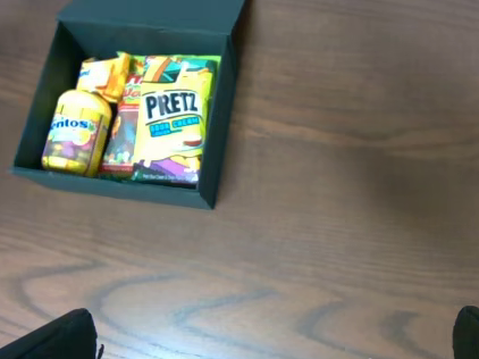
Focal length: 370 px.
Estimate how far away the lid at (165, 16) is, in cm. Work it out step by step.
True size ≈ 20.0 cm
Edges: (58, 16), (237, 16)
Size in the image = 237 - 58 = 179 px
Distance from the camera = focal length * true size / size in the image = 370 * 20.0 / 179 = 41.3 cm
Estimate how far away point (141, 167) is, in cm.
38.6
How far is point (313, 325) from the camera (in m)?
0.401
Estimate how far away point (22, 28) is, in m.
0.501
